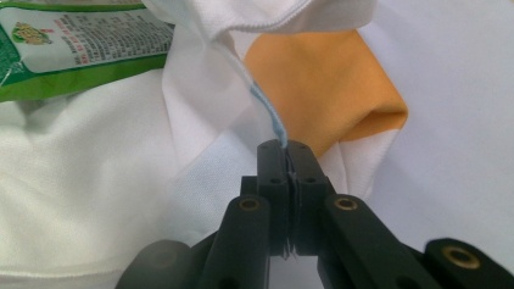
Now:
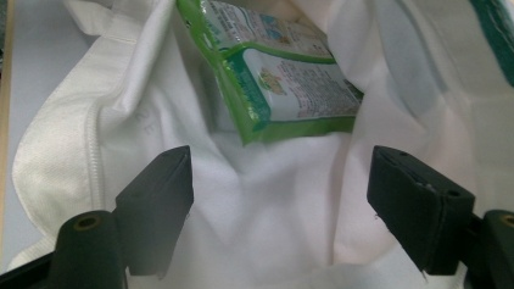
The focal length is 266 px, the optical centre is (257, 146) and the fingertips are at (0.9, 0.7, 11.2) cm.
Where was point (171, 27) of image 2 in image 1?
out of view
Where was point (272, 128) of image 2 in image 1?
[44, 80]
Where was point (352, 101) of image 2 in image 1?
[167, 37]
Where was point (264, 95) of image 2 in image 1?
[18, 49]
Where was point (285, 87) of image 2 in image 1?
[55, 37]
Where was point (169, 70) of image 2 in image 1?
out of view
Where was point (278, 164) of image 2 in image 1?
[79, 117]
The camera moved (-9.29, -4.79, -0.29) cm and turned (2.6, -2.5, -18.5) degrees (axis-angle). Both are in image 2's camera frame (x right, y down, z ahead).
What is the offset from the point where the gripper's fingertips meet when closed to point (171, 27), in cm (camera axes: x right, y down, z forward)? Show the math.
In image 1: out of view, so can't triangulate
Depth ≈ 16.5 cm
Right of the camera = (x - centre x) × depth / focal length = (171 - 257) × 16.5 / 266 = -5.3 cm
Down from the camera = (y - centre y) × depth / focal length = (27 - 146) × 16.5 / 266 = -7.4 cm
Offset = (right, down, depth) - fingertips = (-5.3, -7.4, 16.5) - (0.9, 0.7, 11.2) = (-6.2, -8.1, 5.3) cm
Is that point where the fingertips would close? no
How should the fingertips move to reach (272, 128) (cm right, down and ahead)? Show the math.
In image 1: (44, 80)
Lens distortion: small
Without the rotation = (44, 80) rotated by (-2.6, 2.5, 18.5) degrees = (93, 35)
Parallax in x = 93 - 272 = -179 px
Pixels from centre = 93 - 257 = -164 px
Depth = (focal length × move right - pixels from centre × move ahead) / parallax = (266 × (-9.29) - (-164) × (-0.29)) / (-179) = (-2471.14 - 47.56) / (-179) = -2518.7 / (-179) = 14.1 cm
Right of the camera = (x - centre x) × depth / focal length = (272 - 257) × 14.1 / 266 = 0.8 cm
Down from the camera = (y - centre y) × depth / focal length = (128 - 146) × 14.1 / 266 = -1.0 cm
Offset = (right, down, depth) - fingertips = (0.8, -1.0, 14.1) - (0.9, 0.7, 11.2) = (-0.1, -1.7, 2.9) cm
Is that point where the fingertips would close? no
